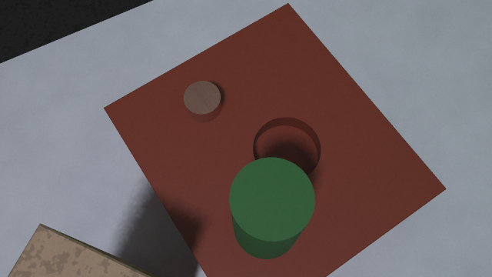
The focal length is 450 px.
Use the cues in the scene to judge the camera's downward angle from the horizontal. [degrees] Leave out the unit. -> 69
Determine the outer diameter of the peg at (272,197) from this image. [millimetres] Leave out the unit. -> 36
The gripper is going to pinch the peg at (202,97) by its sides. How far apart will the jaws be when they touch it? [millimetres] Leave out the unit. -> 22
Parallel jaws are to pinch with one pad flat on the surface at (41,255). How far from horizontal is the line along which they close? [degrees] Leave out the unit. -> 90
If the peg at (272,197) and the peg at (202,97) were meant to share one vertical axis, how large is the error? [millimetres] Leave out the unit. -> 81
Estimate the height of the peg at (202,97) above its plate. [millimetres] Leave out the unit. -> 12
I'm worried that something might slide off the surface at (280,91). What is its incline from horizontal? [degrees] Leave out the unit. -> 0
